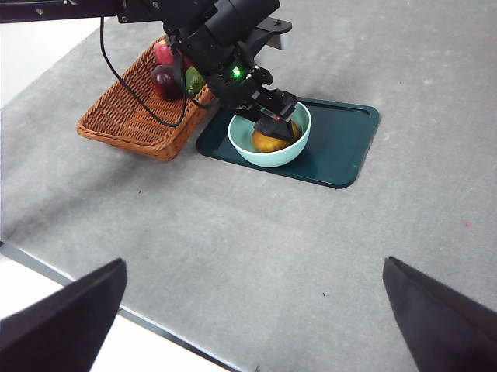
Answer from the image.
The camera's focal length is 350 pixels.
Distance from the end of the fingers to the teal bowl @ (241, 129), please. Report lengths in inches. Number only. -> 16.7
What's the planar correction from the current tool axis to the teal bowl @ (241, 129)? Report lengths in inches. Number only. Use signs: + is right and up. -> (-0.8, -1.6)
